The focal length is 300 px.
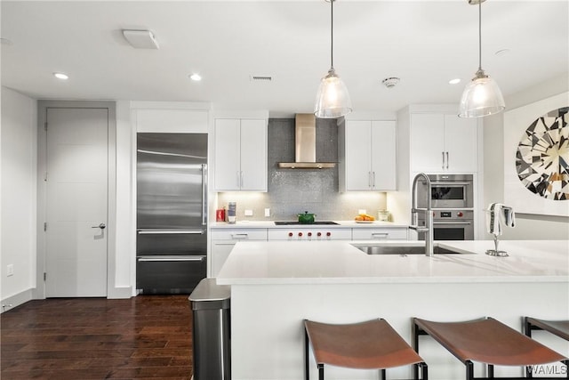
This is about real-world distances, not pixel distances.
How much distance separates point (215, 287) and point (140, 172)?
258 cm

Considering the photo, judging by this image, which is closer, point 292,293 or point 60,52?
point 292,293

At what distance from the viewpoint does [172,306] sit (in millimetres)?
3500

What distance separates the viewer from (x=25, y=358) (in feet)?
7.88

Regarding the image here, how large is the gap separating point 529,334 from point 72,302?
4.44 m

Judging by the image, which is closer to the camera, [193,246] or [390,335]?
[390,335]

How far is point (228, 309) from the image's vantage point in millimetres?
1689

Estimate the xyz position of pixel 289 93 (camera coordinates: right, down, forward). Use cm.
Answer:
(6, -114, 361)

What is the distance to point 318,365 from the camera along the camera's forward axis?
3.89 feet

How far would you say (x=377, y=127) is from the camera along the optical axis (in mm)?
4359

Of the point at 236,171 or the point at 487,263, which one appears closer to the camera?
the point at 487,263

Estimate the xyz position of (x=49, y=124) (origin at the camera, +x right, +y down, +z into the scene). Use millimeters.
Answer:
(-2966, -830, 3822)

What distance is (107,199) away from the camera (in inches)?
152

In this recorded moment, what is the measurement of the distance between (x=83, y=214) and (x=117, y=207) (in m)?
0.45

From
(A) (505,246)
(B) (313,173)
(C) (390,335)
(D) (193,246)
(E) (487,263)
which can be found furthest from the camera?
(B) (313,173)

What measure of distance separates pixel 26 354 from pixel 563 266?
3.79 meters

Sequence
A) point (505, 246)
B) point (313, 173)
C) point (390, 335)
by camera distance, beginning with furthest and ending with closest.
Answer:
point (313, 173) > point (505, 246) > point (390, 335)

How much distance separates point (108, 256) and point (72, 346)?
1427 mm

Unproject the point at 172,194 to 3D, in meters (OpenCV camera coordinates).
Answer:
(-1.43, 0.06, 3.86)

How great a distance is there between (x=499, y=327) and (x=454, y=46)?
210 centimetres

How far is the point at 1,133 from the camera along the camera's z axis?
3314 mm

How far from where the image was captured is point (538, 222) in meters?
3.17

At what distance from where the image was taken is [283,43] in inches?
94.0
